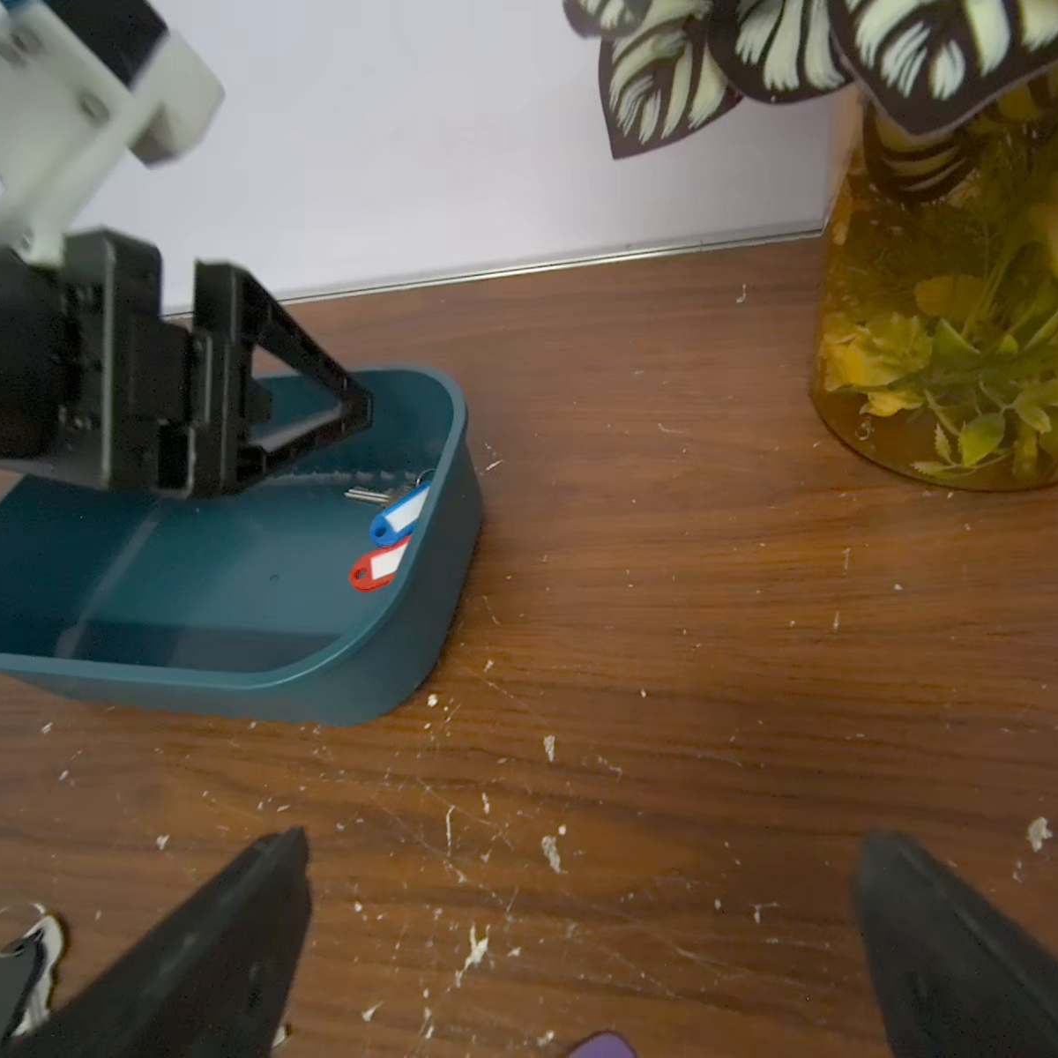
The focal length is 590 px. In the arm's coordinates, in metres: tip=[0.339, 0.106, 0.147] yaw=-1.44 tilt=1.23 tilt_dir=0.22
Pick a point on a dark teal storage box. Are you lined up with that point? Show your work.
Dark teal storage box: at (134, 600)
Spot straight below the gripper: (646, 999)
Error right in the image ≈ -0.276 m
Error up in the image ≈ 0.174 m
Image right, in the arm's axes = (cos(yaw), sin(yaw)) = (cos(-1.44), sin(-1.44)) = (0.130, -0.991)
Image up, in the arm's axes = (-sin(yaw), cos(yaw)) = (0.991, 0.130)
Move = error right × image right + error up × image up = -0.276 × (0.130, -0.991) + 0.174 × (0.991, 0.130) = (0.137, 0.296) m
Target = tip + move = (0.339, 0.106) + (0.137, 0.296) = (0.476, 0.402) m
Distance to move = √(0.137² + 0.296²) = 0.326 m
Lined up (within 0.02 m)? 0.326 ≥ 0.02, so no
